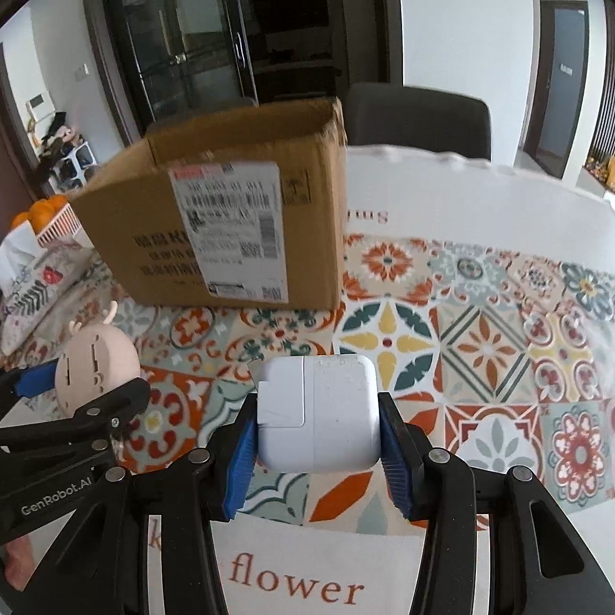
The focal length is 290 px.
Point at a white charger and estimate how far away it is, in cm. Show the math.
Location: (319, 416)
Edge pixels: (256, 416), (379, 412)
Size in the image = sqrt((379 - 256)**2 + (416 - 412)**2) = 123 px
Actual size ~ 4.3 cm
Distance = focal length * actual size / size in the image = 290 * 4.3 / 123 = 10.1 cm
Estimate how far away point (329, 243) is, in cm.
19.6
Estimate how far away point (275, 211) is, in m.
0.176
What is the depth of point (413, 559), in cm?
14.0
